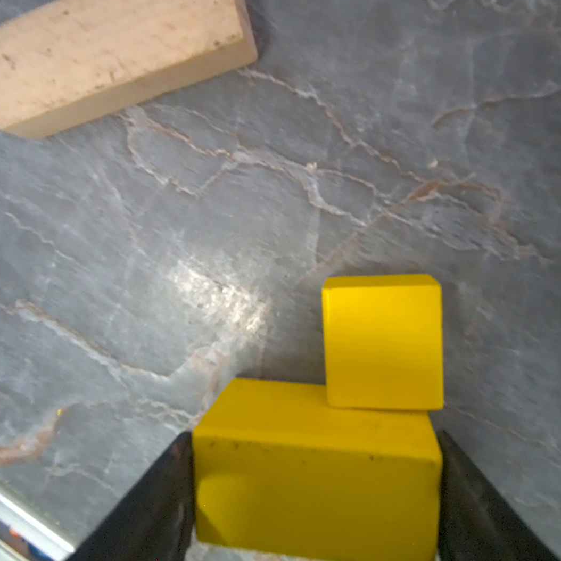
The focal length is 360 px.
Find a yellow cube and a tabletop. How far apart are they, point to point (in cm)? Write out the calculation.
Yellow cube: at (381, 340), depth: about 9.0 cm
Tabletop: at (293, 188), depth: about 10.4 cm
Offset across the image: about 4.4 cm
Depth offset = 10.4 - 9.0 = 1.4 cm
Total distance = sqrt(offset across the image^2 + depth offset^2) = sqrt(4.4^2 + 1.4^2) = 4.6 cm
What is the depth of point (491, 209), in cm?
9.8
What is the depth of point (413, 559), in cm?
8.2
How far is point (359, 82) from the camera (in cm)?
9.9
